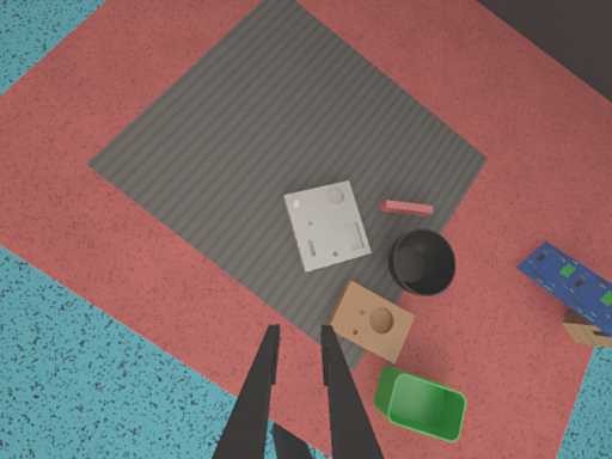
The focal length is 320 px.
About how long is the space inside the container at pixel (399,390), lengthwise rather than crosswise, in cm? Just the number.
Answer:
9
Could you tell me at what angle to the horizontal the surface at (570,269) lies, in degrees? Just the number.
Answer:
31
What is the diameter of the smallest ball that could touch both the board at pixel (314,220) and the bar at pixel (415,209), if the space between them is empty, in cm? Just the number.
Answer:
4
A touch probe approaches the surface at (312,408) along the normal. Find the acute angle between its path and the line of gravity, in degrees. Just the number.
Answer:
0
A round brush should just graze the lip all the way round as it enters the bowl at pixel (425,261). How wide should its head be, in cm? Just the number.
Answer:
8
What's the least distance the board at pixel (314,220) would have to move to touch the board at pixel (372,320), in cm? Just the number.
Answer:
3
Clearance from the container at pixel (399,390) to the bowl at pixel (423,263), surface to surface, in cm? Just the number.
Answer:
10
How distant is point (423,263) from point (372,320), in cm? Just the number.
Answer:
11
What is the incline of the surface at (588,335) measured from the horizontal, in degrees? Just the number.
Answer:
90
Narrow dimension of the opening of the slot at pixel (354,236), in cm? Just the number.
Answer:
2
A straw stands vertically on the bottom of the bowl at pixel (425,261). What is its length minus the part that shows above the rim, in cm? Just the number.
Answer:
4
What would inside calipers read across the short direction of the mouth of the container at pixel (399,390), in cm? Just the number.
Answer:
5
